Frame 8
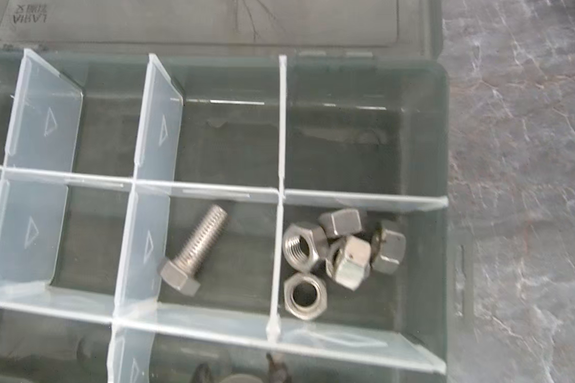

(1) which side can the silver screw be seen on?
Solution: Left
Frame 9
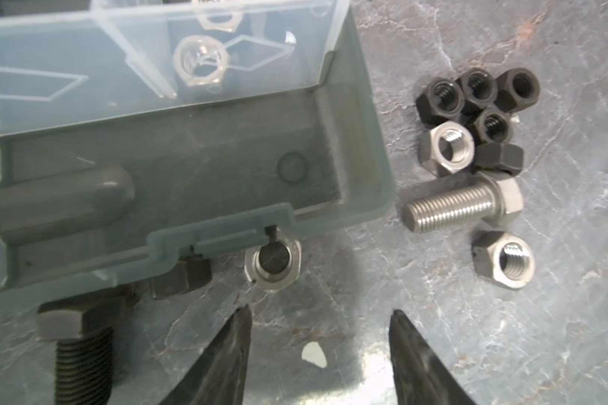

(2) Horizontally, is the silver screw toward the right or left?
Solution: Right
